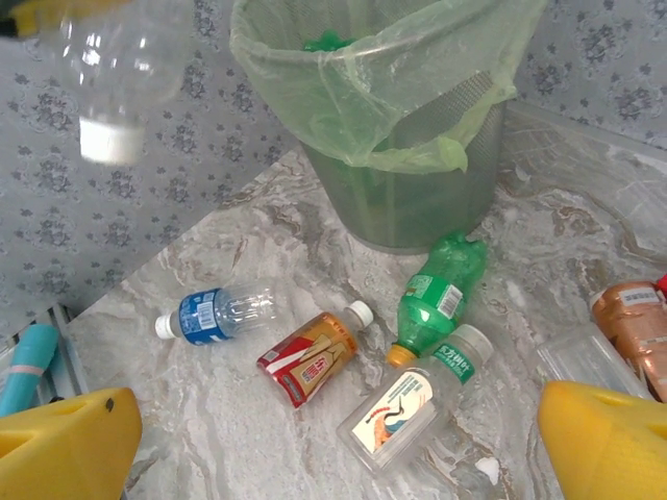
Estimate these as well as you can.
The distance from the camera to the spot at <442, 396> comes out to 35.4 centimeters.
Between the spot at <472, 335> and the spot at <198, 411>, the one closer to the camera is the spot at <472, 335>.
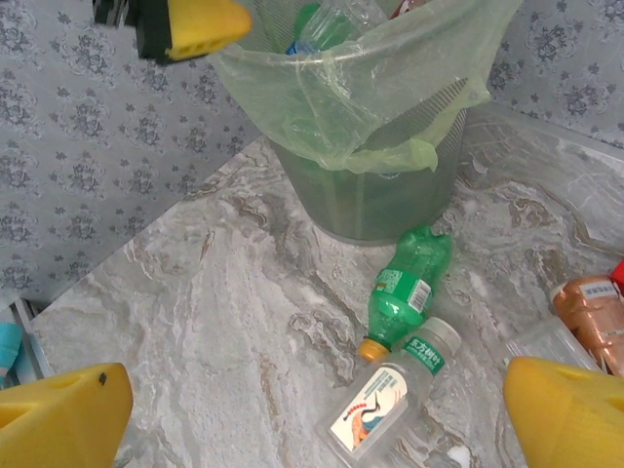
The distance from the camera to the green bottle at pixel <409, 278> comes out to 39.3 centimeters.
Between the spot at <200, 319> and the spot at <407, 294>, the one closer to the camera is the spot at <407, 294>.
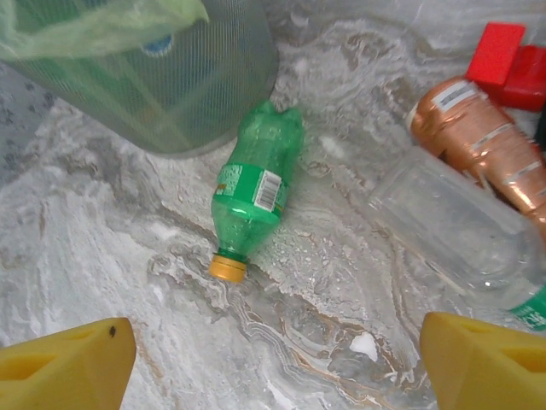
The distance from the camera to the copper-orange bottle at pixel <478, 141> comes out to 22.4 centimeters.
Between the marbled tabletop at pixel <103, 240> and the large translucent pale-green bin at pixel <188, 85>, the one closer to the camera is the large translucent pale-green bin.
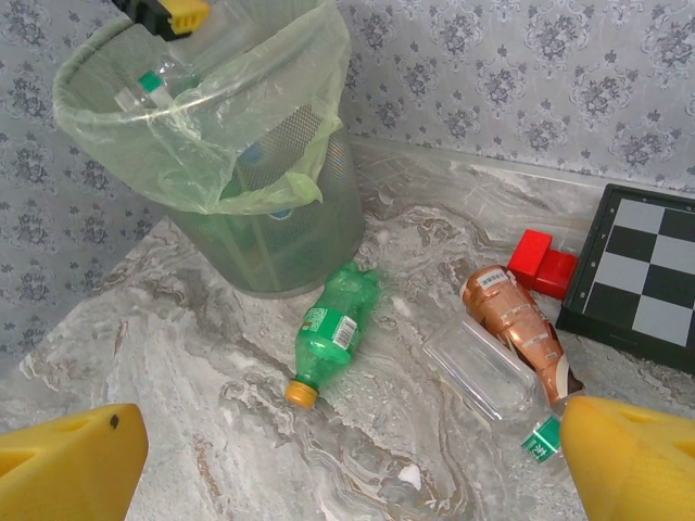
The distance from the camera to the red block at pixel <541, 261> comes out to 45.2 centimeters.
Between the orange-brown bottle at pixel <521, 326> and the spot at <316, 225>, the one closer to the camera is the orange-brown bottle at pixel <521, 326>.
